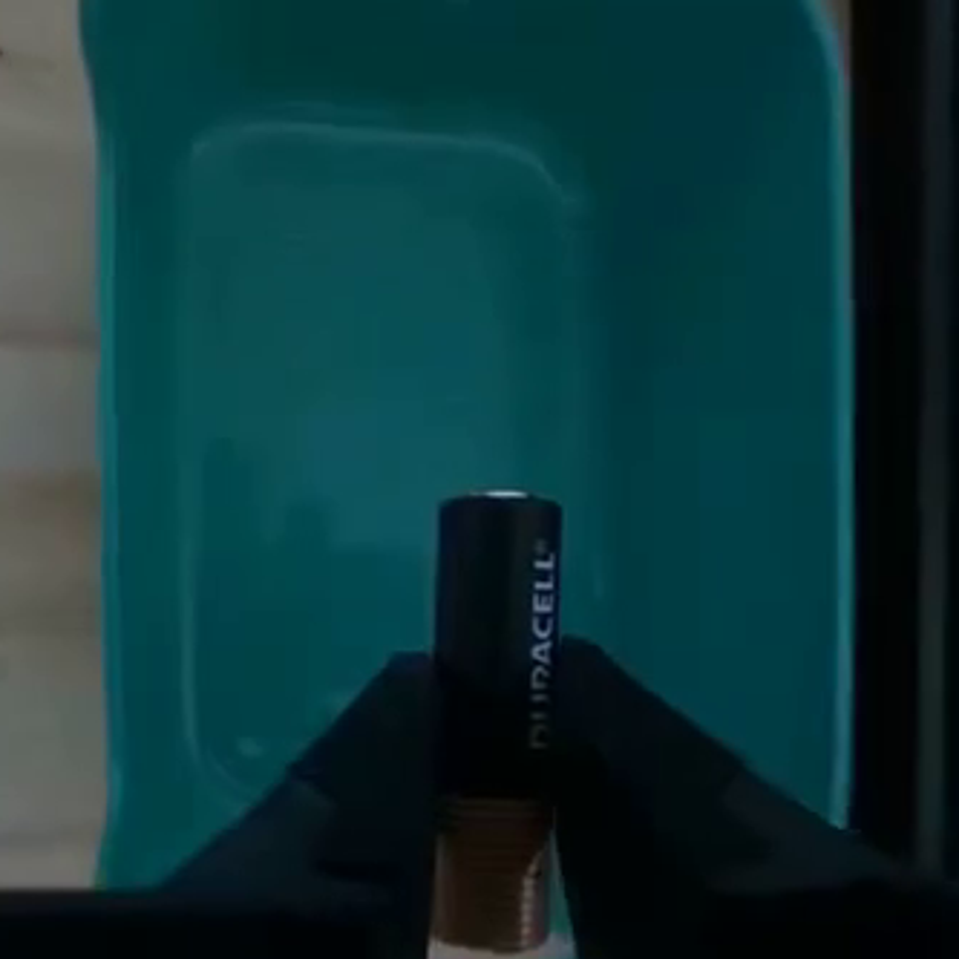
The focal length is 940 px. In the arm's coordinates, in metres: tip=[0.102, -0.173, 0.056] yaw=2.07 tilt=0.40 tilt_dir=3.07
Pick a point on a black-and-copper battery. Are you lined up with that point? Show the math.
Black-and-copper battery: pixel (502, 528)
Where the gripper would land: (358, 612)
Error right in the image ≈ -0.002 m
Error up in the image ≈ 0.018 m
Image right, in the arm's axes = (cos(yaw), sin(yaw)) = (cos(2.07), sin(2.07)) = (-0.479, 0.878)
Image up, in the arm's axes = (-sin(yaw), cos(yaw)) = (-0.878, -0.479)
Move = error right × image right + error up × image up = -0.002 × (-0.479, 0.878) + 0.018 × (-0.878, -0.479) = (-0.015, -0.010) m
Goal = tip + move = (0.102, -0.173) + (-0.015, -0.010) = (0.087, -0.183) m
Length of the move = √((-0.015)² + (-0.010)²) = 0.018 m
Lined up (within 0.02 m)? 0.018 < 0.02, so yes
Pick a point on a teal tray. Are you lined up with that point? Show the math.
Teal tray: pixel (476, 246)
Where the gripper would land: (358, 612)
Error right in the image ≈ 0.022 m
Error up in the image ≈ 0.070 m
Image right, in the arm's axes = (cos(yaw), sin(yaw)) = (cos(2.07), sin(2.07)) = (-0.479, 0.878)
Image up, in the arm's axes = (-sin(yaw), cos(yaw)) = (-0.878, -0.479)
Move = error right × image right + error up × image up = 0.022 × (-0.479, 0.878) + 0.070 × (-0.878, -0.479) = (-0.072, -0.014) m
Goal = tip + move = (0.102, -0.173) + (-0.072, -0.014) = (0.030, -0.187) m
Length of the move = √((-0.072)² + (-0.014)²) = 0.073 m
Lined up (within 0.02 m)? 0.073 ≥ 0.02, so no
